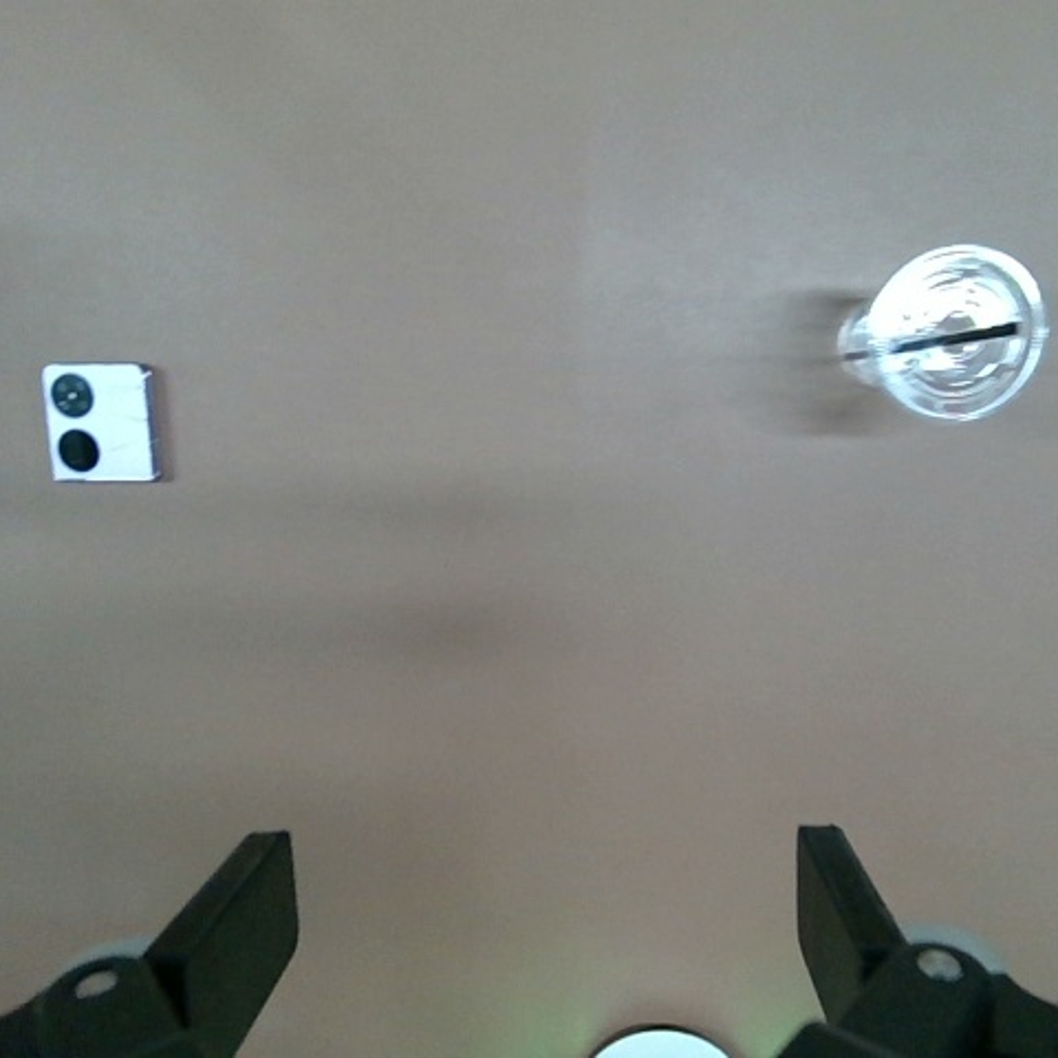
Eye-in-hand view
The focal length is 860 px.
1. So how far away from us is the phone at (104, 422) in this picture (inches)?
24
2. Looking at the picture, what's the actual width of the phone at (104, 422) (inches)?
3
